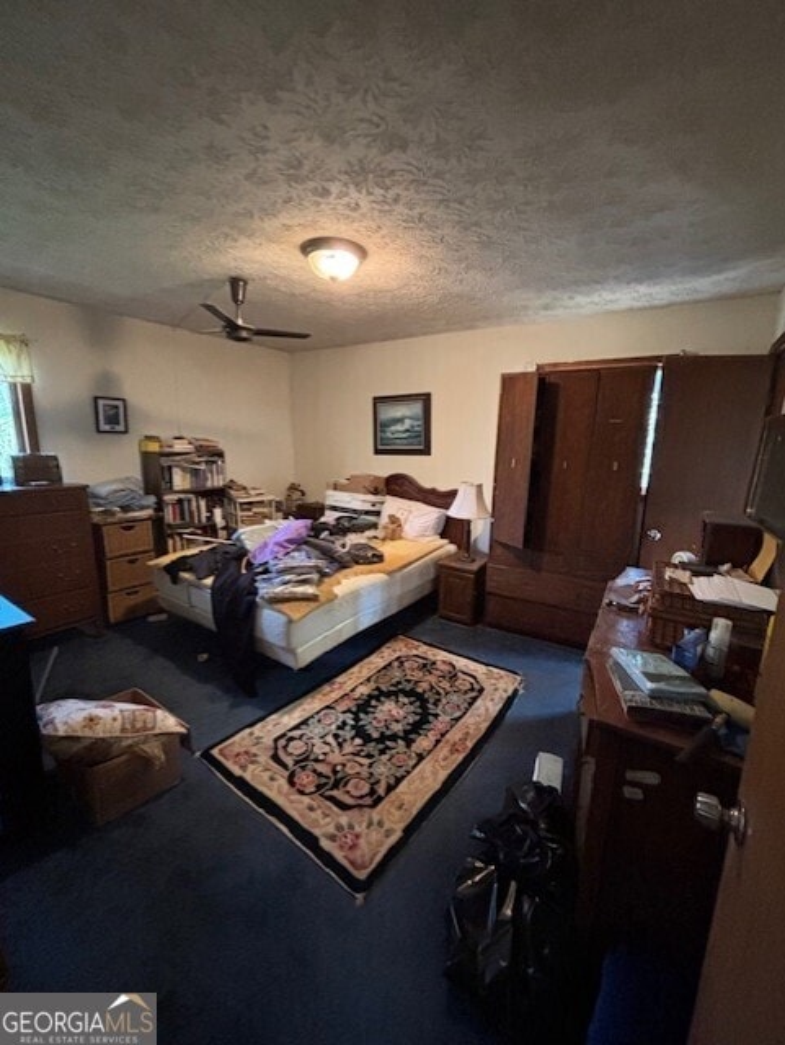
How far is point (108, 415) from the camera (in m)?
3.55
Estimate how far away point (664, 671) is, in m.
1.20
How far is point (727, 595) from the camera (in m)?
1.45
